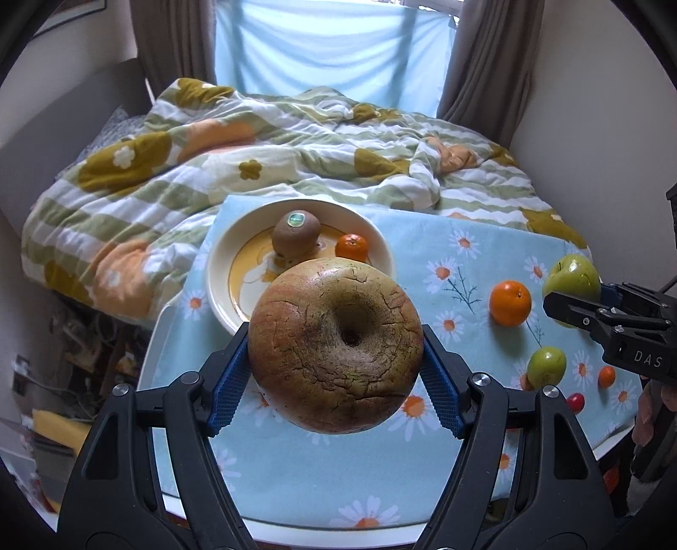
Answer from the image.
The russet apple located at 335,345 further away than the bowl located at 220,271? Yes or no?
No.

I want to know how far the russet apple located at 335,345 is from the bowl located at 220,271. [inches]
8.7 inches.

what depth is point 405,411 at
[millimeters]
210 millimeters.

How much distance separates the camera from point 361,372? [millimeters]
76 millimeters.

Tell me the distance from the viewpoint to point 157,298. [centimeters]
47.5 centimeters.

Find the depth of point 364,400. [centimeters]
7.2 centimeters.

